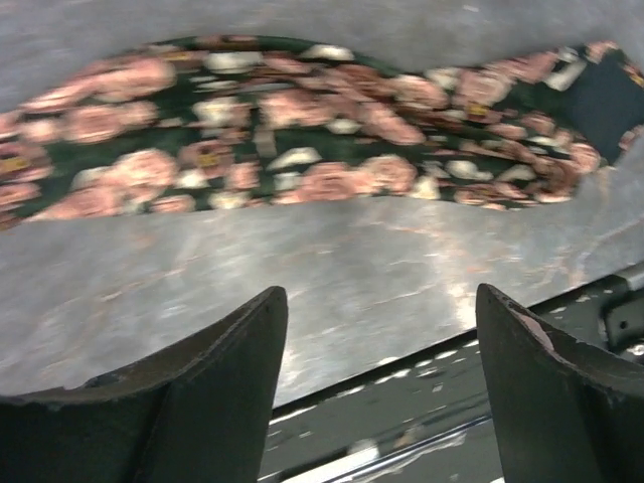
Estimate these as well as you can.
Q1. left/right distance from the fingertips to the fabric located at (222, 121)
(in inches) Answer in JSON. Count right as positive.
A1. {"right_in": -3.4}

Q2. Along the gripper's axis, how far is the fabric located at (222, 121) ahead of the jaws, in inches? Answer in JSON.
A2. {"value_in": 4.9}

